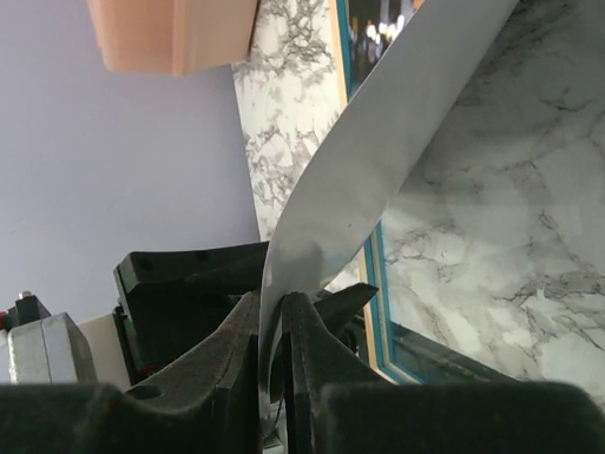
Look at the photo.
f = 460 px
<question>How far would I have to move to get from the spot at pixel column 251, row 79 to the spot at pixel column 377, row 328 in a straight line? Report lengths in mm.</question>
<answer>449 millimetres</answer>
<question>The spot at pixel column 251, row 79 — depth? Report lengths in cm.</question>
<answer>73.8 centimetres</answer>
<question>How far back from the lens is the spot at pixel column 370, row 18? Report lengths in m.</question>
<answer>0.387 metres</answer>
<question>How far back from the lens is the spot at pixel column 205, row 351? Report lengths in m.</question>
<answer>0.091 metres</answer>
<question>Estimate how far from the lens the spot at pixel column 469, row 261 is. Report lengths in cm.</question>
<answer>36.2 centimetres</answer>
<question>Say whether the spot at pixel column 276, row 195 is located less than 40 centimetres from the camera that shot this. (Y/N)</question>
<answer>N</answer>
